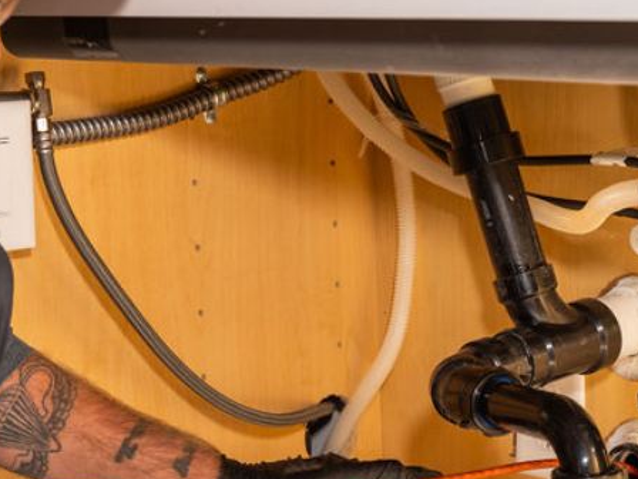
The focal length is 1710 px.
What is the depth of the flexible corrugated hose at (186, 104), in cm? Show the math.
Endpoints: (49, 141), (294, 73)
True size ~ 24.0 cm
Size in the image = sqrt((294 - 49)**2 + (141 - 73)**2) = 254 px
Distance from the camera = focal length * true size / size in the image = 1710 * 24.0 / 254 = 161.6 cm
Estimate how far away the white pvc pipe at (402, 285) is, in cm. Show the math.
Endpoints: (404, 165), (341, 454)
True size ~ 28.7 cm
Size in the image = sqrt((404 - 341)**2 + (454 - 165)**2) = 296 px
Distance from the camera = focal length * true size / size in the image = 1710 * 28.7 / 296 = 165.8 cm
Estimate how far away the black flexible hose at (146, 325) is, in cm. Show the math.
Endpoints: (35, 153), (330, 417)
True size ~ 37.0 cm
Size in the image = sqrt((330 - 35)**2 + (417 - 153)**2) = 396 px
Distance from the camera = focal length * true size / size in the image = 1710 * 37.0 / 396 = 159.8 cm
